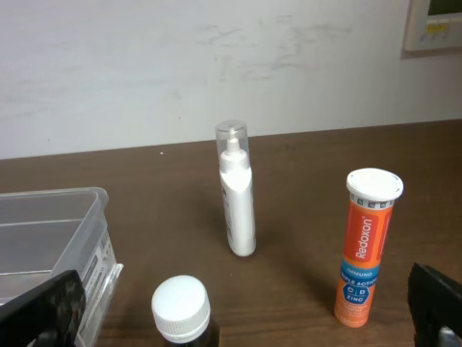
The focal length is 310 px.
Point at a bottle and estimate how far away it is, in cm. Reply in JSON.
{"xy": [188, 329], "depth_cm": 16.3}
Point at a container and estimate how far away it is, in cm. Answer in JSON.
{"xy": [373, 184], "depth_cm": 20.3}
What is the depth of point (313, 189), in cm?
44.8
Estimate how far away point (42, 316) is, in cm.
7.0
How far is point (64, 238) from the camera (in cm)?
32.2
